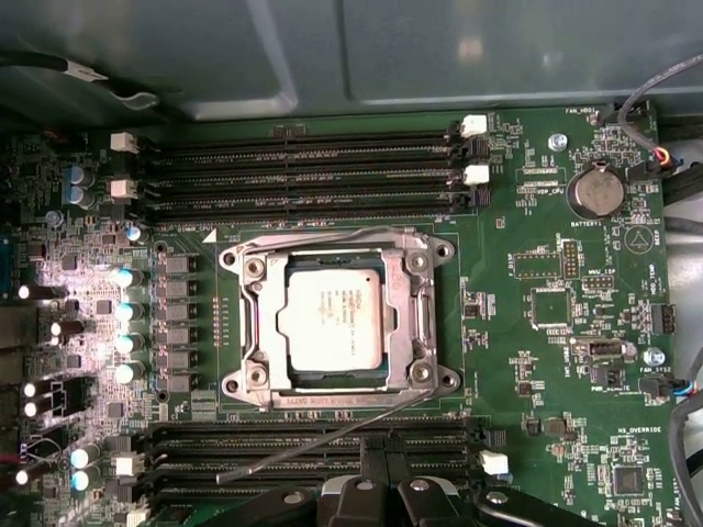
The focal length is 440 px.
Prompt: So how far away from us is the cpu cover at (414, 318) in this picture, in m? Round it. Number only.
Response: 0.18

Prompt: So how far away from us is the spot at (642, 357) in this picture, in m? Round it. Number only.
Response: 0.18

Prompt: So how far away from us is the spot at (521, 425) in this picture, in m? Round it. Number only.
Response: 0.19

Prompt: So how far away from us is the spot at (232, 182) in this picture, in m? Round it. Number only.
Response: 0.19

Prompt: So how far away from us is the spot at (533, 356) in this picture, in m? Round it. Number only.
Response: 0.19

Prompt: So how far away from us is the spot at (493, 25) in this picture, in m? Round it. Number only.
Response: 0.14

